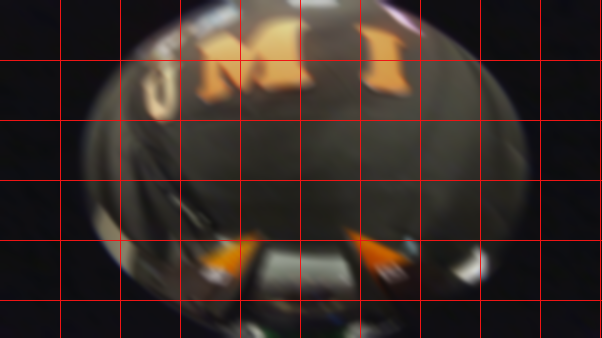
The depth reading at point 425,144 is 17 inches.
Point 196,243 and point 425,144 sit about 61 inches from each other.
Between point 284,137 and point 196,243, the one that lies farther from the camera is point 196,243.
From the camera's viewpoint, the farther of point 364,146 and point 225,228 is point 225,228.
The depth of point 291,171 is 21 inches.
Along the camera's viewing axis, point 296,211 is 27 inches out.
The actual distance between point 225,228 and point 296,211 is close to 33 inches.
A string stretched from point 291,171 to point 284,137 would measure 6 inches.
